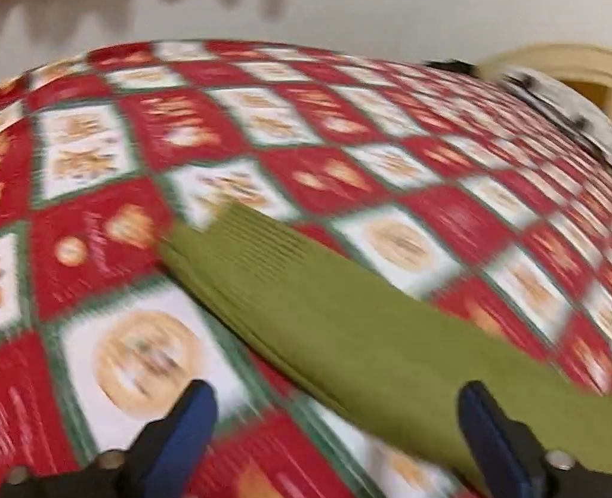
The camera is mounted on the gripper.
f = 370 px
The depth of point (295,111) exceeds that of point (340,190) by 0.09 meters.
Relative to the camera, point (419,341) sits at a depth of 0.19 meters.
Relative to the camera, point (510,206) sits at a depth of 0.36 meters.
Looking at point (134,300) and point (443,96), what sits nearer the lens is point (134,300).
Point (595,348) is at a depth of 0.24 meters.
